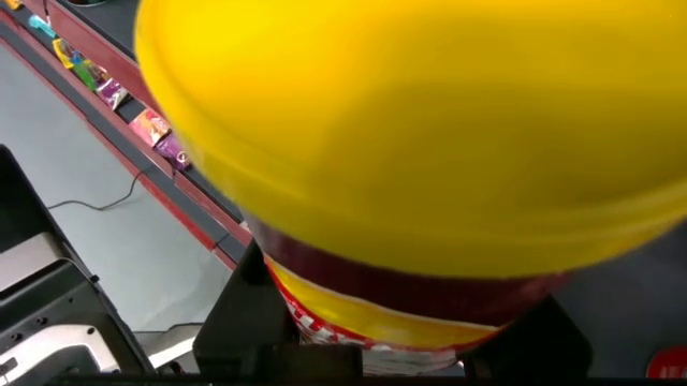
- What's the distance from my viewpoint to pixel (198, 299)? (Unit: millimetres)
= 1175
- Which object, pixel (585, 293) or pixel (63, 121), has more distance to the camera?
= pixel (63, 121)
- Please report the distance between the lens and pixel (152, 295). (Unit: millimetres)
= 1194
